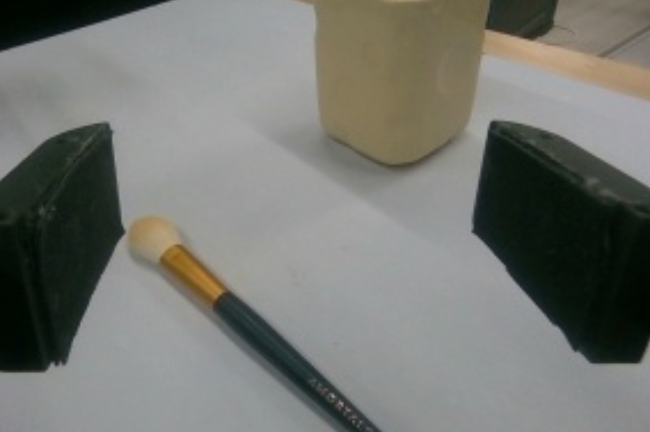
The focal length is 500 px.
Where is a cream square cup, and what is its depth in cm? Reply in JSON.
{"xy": [399, 56], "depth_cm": 26.7}
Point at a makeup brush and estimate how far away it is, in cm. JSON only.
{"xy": [248, 330], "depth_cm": 21.9}
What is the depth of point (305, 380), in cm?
19.9
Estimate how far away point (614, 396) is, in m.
0.183
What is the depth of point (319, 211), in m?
0.291
